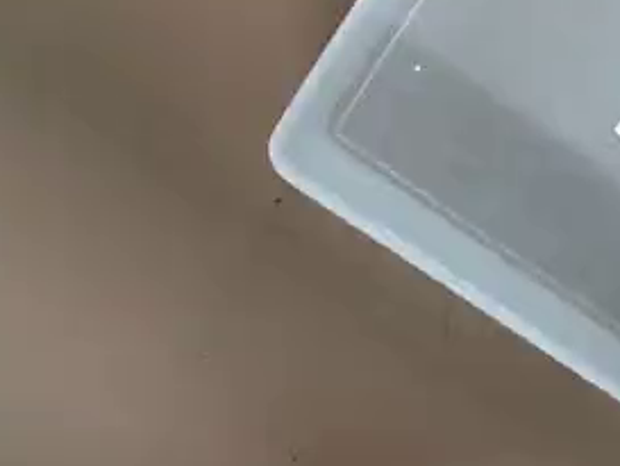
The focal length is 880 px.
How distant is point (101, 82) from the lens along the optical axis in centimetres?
49.7

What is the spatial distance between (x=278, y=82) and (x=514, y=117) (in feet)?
0.42

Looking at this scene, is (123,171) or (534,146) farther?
(123,171)

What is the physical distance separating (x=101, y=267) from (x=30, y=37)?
0.421ft

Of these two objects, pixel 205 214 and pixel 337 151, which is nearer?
pixel 337 151

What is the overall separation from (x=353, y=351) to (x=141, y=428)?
0.14 meters

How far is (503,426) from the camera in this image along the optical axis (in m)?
0.50

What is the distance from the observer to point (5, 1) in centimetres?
49.6

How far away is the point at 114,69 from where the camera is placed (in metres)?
0.49

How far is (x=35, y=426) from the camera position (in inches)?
21.37

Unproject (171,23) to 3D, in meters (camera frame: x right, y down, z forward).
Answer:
(-0.071, -0.110, 0.485)

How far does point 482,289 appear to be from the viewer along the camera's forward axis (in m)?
0.40

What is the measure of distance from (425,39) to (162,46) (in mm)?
140

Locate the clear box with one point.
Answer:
(380, 55)

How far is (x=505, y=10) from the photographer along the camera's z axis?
0.46 meters

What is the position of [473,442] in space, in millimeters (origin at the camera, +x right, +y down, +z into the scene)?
(97, 124, 506)

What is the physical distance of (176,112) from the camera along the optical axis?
0.49 meters
